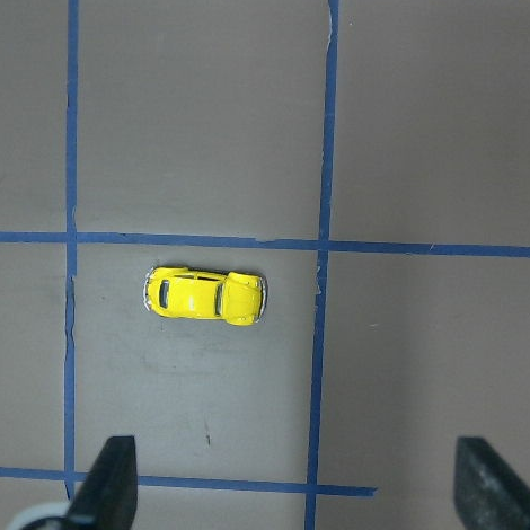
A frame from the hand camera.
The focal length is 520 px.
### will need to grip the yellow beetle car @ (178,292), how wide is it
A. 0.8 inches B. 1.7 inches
B

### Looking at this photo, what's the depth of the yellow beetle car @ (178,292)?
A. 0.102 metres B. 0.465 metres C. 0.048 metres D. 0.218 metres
B

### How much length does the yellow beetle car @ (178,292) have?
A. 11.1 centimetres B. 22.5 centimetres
A

